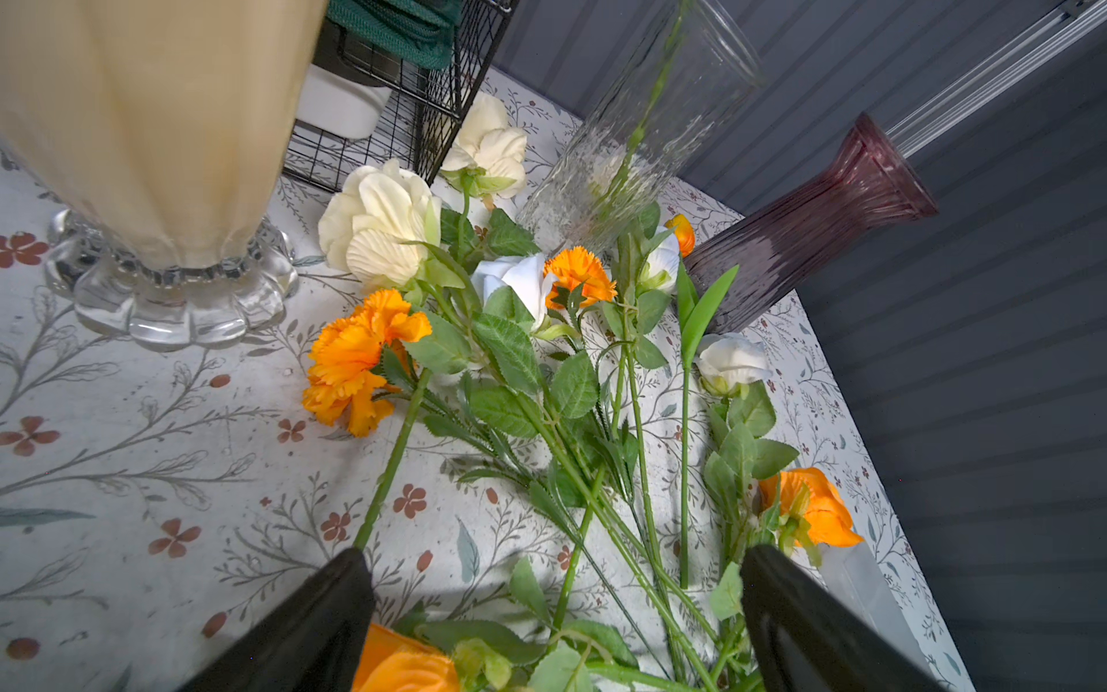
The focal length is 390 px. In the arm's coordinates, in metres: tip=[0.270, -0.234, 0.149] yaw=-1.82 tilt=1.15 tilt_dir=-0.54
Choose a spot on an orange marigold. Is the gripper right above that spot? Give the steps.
Orange marigold: at (351, 342)
Where the gripper would land: (404, 594)
Error right in the picture ≈ -0.057 m
Error up in the picture ≈ 0.092 m
Picture right, in the arm's axes = (cos(yaw), sin(yaw)) = (cos(-1.82), sin(-1.82)) = (-0.247, -0.969)
Picture up, in the arm's axes = (-sin(yaw), cos(yaw)) = (0.969, -0.247)
Move = error right · picture right + error up · picture up = -0.057 · (-0.247, -0.969) + 0.092 · (0.969, -0.247) = (0.103, 0.033) m
New position = tip + move = (0.270, -0.234) + (0.103, 0.033) = (0.373, -0.201) m
Distance to move = √(0.103² + 0.033²) = 0.108 m
Lined up (within 0.02 m)? 0.108 ≥ 0.02, so no
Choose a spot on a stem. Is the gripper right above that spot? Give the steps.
Stem: at (424, 376)
Where the gripper would land: (404, 594)
Error right in the picture ≈ -0.017 m, ignoring height (the point only appears right of the landing spot because of the viewpoint)
Error up in the picture ≈ 0.096 m
Picture right, in the arm's axes = (cos(yaw), sin(yaw)) = (cos(-1.82), sin(-1.82)) = (-0.247, -0.969)
Picture up, in the arm's axes = (-sin(yaw), cos(yaw)) = (0.969, -0.247)
Move = error right · picture right + error up · picture up = -0.017 · (-0.247, -0.969) + 0.096 · (0.969, -0.247) = (0.097, -0.007) m
New position = tip + move = (0.270, -0.234) + (0.097, -0.007) = (0.367, -0.241) m
Distance to move = √(0.097² + (-0.007)²) = 0.097 m
Lined up (within 0.02 m)? 0.097 ≥ 0.02, so no
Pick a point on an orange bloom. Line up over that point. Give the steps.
Orange bloom: at (574, 265)
Where the gripper would land: (404, 594)
Error right in the picture ≈ 0.075 m
Error up in the picture ≈ 0.208 m
Picture right, in the arm's axes = (cos(yaw), sin(yaw)) = (cos(-1.82), sin(-1.82)) = (-0.247, -0.969)
Picture up, in the arm's axes = (-sin(yaw), cos(yaw)) = (0.969, -0.247)
Move = error right · picture right + error up · picture up = 0.075 · (-0.247, -0.969) + 0.208 · (0.969, -0.247) = (0.183, -0.124) m
New position = tip + move = (0.270, -0.234) + (0.183, -0.124) = (0.453, -0.358) m
Distance to move = √(0.183² + (-0.124)²) = 0.221 m
Lined up already (within 0.02 m)? 0.221 ≥ 0.02, so no
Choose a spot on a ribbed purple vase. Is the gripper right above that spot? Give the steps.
Ribbed purple vase: at (866, 193)
Where the gripper would land: (404, 594)
Error right in the picture ≈ 0.255 m
Error up in the picture ≈ 0.254 m
Picture right, in the arm's axes = (cos(yaw), sin(yaw)) = (cos(-1.82), sin(-1.82)) = (-0.247, -0.969)
Picture up, in the arm's axes = (-sin(yaw), cos(yaw)) = (0.969, -0.247)
Move = error right · picture right + error up · picture up = 0.255 · (-0.247, -0.969) + 0.254 · (0.969, -0.247) = (0.183, -0.310) m
New position = tip + move = (0.270, -0.234) + (0.183, -0.310) = (0.453, -0.544) m
Distance to move = √(0.183² + (-0.310)²) = 0.360 m
Lined up (within 0.02 m)? 0.360 ≥ 0.02, so no
